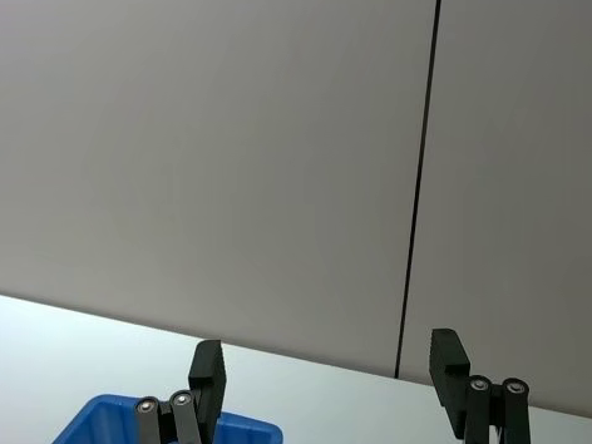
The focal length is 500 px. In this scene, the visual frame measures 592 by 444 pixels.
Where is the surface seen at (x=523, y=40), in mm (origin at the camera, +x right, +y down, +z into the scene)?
(193, -154, 411)

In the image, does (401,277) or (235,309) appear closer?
(401,277)

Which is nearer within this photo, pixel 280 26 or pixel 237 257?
pixel 280 26

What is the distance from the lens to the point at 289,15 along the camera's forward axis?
0.47 meters

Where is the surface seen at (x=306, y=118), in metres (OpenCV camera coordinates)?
(0.011, -0.104, 0.499)

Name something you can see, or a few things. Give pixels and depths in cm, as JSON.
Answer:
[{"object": "grey wall", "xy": [166, 112], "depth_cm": 54.5}]

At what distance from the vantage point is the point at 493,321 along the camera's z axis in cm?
51.3

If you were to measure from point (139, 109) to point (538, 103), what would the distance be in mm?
407

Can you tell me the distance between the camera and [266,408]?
1.741 feet

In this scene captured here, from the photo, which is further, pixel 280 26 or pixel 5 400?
pixel 5 400

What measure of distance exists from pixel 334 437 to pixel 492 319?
8.05 inches

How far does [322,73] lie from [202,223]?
22.6cm

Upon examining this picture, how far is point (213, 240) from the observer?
587 millimetres

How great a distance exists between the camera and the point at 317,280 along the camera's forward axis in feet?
1.85

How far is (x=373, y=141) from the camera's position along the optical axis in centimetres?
48.6

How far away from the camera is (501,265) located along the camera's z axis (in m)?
0.49

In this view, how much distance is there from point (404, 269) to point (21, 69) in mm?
494

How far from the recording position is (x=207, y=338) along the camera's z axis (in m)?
0.65
